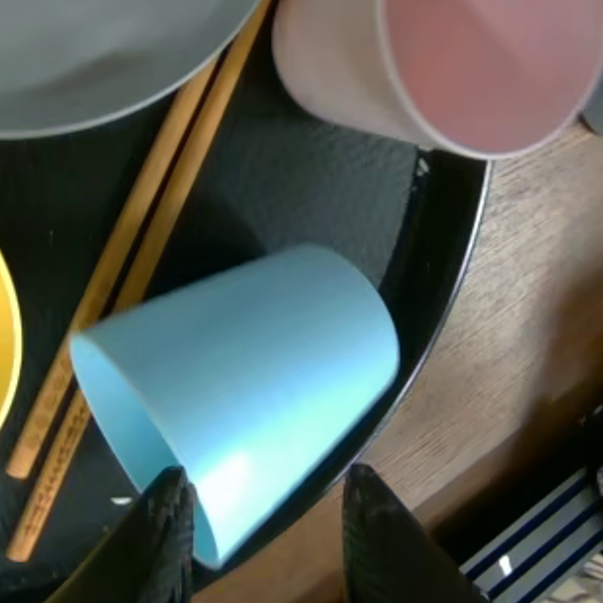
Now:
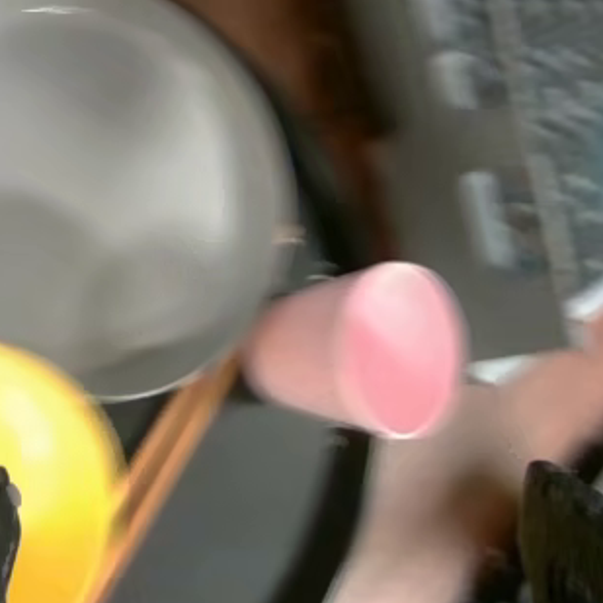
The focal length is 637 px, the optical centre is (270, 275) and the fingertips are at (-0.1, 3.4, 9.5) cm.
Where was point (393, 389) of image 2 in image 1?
[472, 80]
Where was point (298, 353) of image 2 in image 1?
[328, 25]
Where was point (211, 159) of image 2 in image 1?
out of view
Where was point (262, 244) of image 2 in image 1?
out of view
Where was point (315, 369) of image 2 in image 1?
[356, 54]
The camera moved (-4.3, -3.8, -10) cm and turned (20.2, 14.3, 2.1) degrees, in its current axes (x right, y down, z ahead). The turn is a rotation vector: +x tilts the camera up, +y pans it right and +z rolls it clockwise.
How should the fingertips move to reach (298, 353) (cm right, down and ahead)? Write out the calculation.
Same point in image 1: (328, 25)
Lens distortion: small
Without the rotation = (328, 25) rotated by (-20.2, -14.3, -2.1) degrees = (163, 262)
Shift in x = 163 − 298 = -135 px
Pixels from centre = 163 − 270 = -107 px
Depth = (focal length × move right − pixels from centre × move ahead) / shift = (637 × (-4.3) − (-107) × (-10)) / (-135) = (-2739.1 − 1070) / (-135) = -3809.1 / (-135) = 28.2 cm
Right of the camera = (x − centre x) × depth / focal length = (298 − 270) × 28.2 / 637 = 1.2 cm
Down from the camera = (y − centre y) × depth / focal length = (353 − 275) × 28.2 / 637 = 3.5 cm
From the fingertips = (right, down, depth) − fingertips = (1.2, 3.5, 28.2) − (-0.1, 3.4, 9.5) = (1.3, 0.1, 18.7) cm
Would closing now pinch that exact spot? no
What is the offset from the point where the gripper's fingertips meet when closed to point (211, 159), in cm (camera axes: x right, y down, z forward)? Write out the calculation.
Same point in image 1: out of view, so can't triangulate
Depth by eye ≈ 32.5 cm
Right of the camera = (x − centre x) × depth / focal length = (211 − 270) × 32.5 / 637 = -3.0 cm
Down from the camera = (y − centre y) × depth / focal length = (159 − 275) × 32.5 / 637 = -5.9 cm
From the fingertips = (right, down, depth) − fingertips = (-3.0, -5.9, 32.5) − (-0.1, 3.4, 9.5) = (-2.9, -9.3, 23.0) cm
Would closing now pinch that exact spot? no
